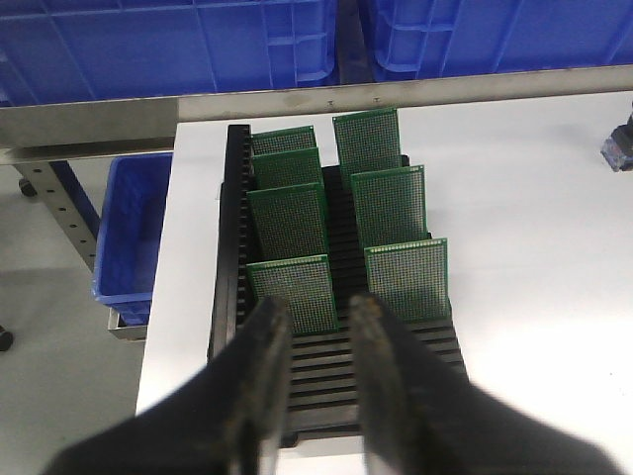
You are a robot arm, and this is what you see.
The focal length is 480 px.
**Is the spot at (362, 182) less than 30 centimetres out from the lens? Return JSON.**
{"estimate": false}

